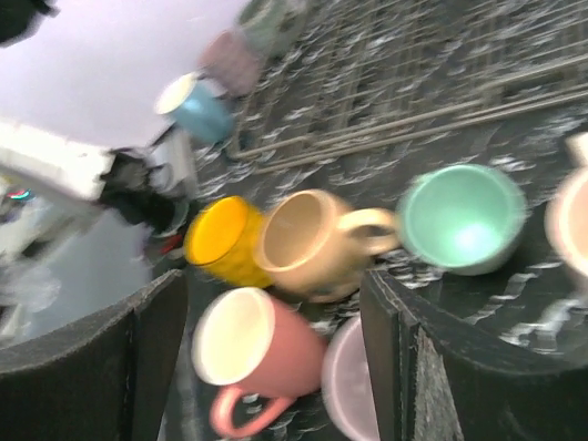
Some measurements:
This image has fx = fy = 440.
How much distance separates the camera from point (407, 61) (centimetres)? 55.4 centimetres.
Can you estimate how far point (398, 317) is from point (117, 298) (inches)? 27.8 inches.
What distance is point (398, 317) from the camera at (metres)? 0.101 metres.
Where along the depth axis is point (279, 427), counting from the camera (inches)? 16.1 inches.
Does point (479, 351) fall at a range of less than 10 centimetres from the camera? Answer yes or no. Yes.
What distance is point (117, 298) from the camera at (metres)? 0.723 metres.
